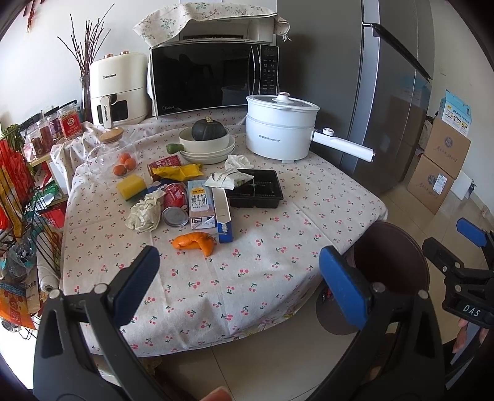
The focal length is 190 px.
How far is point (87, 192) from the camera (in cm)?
42.2
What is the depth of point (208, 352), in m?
0.384
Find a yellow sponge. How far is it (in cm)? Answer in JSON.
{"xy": [132, 184], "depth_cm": 37.8}
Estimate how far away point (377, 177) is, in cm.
72.9
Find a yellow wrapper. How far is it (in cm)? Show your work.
Pixel: (181, 173)
Edges: (157, 175), (201, 171)
Span in the image = sqrt((201 - 157)^2 + (175 - 171)^2) = 44 px
Real span ≈ 10.4 cm
Distance from the camera = focal length * real span / span in the image = 190 * 10.4 / 44 = 44.9 cm
